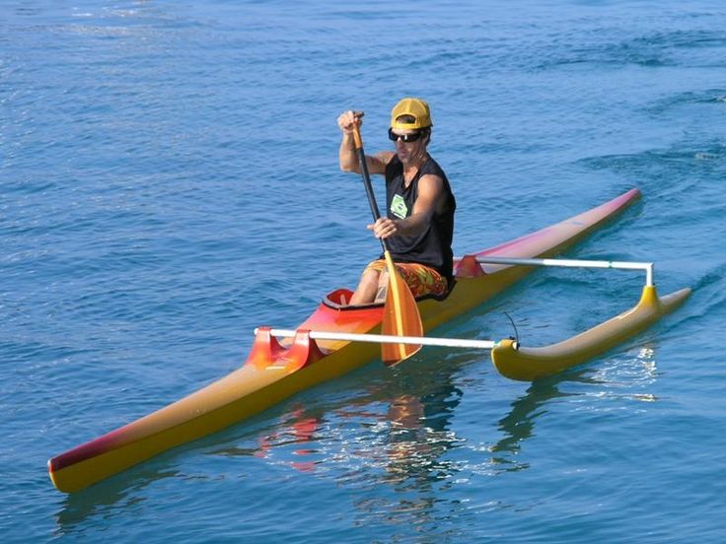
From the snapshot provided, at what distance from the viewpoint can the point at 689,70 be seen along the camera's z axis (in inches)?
1446

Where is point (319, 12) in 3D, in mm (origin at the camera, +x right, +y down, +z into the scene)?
(-792, -4692, 49156)

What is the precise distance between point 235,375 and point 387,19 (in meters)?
30.8

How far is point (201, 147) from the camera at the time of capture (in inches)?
1275

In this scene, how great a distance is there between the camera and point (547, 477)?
1513 cm

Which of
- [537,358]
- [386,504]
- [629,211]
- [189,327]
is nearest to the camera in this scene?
[386,504]

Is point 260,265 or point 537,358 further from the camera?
point 260,265

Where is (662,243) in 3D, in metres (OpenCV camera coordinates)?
(2.61, -0.24, 23.72)

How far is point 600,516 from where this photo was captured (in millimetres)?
14117

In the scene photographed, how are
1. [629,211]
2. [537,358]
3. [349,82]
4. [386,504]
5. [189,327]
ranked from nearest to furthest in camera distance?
[386,504] < [537,358] < [189,327] < [629,211] < [349,82]

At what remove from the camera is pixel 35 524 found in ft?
47.3

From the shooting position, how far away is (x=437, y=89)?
36.9m

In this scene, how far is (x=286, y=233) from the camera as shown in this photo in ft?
84.4

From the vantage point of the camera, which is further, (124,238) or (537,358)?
(124,238)

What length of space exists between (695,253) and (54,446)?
8.04 metres

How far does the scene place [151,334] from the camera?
20453 millimetres

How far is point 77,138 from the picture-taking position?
108ft

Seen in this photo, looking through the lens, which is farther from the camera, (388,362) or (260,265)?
(260,265)

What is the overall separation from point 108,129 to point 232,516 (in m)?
19.6

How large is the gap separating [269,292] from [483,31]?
22122 millimetres

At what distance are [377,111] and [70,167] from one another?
17.5 feet

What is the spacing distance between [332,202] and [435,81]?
10.3m

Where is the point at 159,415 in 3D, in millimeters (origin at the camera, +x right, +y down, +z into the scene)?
(-1171, 825, 15648)
